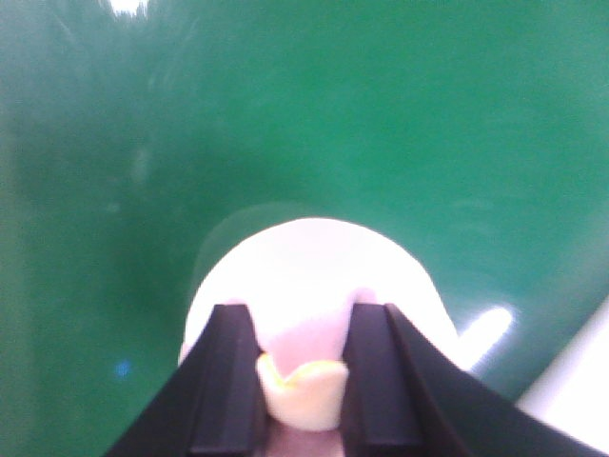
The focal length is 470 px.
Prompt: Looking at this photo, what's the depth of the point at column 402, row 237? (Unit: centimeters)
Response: Around 23.0 centimeters.

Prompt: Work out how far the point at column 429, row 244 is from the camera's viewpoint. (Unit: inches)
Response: Around 9.1 inches.

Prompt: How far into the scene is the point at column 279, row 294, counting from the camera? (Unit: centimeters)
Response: Around 12.4 centimeters.

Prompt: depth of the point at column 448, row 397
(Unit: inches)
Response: Around 3.0 inches.

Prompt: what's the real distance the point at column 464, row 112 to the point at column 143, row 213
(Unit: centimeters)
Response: Around 16.6 centimeters.

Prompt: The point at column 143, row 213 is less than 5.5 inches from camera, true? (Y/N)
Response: N.

